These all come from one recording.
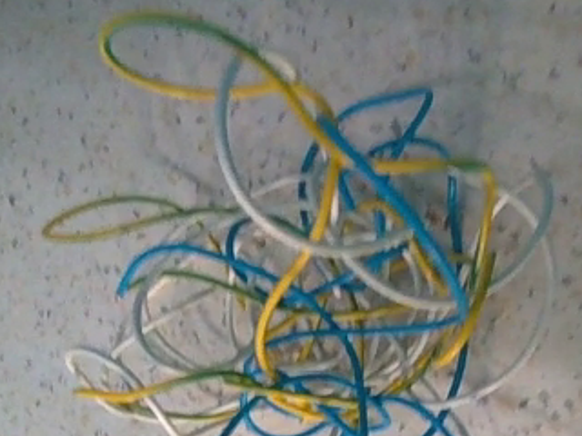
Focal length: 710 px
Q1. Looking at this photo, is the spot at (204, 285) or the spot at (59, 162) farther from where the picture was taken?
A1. The spot at (59, 162).

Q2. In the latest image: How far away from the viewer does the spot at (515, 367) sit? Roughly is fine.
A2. Looks like 0.16 m.

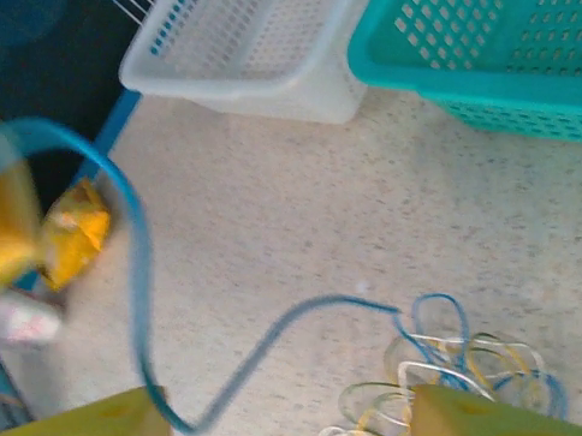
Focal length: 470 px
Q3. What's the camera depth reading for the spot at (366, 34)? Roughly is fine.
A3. About 0.28 m.

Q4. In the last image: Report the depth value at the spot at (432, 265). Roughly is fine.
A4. Estimated at 0.31 m.

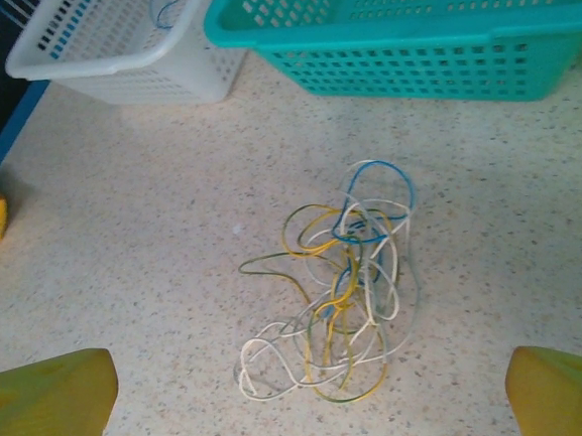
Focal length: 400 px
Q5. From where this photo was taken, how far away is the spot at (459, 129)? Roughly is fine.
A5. I'd say 0.28 m.

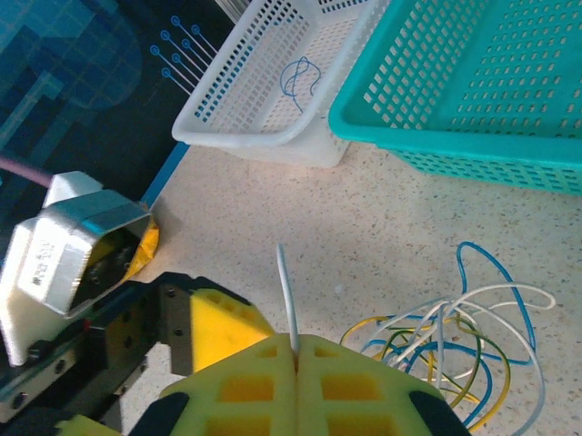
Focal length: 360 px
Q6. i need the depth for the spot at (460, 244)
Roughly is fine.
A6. Approximately 0.29 m.

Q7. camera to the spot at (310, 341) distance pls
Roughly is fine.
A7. Roughly 0.09 m from the viewpoint.

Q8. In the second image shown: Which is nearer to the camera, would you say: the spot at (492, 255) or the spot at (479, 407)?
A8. The spot at (479, 407) is in front.

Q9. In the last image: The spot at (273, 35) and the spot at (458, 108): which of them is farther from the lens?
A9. My answer is the spot at (273, 35).

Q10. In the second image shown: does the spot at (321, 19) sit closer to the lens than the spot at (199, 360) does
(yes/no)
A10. No.

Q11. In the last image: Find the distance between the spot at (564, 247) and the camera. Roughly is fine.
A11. It's 0.25 m away.

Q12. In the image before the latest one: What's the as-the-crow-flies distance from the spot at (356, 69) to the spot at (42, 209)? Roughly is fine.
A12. Estimated: 0.42 m.

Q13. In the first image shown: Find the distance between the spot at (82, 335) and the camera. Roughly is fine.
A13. The camera is 0.25 m from the spot at (82, 335).

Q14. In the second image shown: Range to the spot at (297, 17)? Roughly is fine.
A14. Close to 0.50 m.

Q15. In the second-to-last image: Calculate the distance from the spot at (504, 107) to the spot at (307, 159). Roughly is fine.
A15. Straight line: 0.15 m.

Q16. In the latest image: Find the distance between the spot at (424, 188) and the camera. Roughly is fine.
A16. Estimated at 0.33 m.

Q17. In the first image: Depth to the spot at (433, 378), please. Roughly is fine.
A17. Estimated at 0.17 m.

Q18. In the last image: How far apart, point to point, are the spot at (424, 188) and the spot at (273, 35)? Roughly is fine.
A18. 0.37 m or so.

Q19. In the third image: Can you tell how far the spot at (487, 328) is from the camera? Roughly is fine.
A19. I'd estimate 0.22 m.

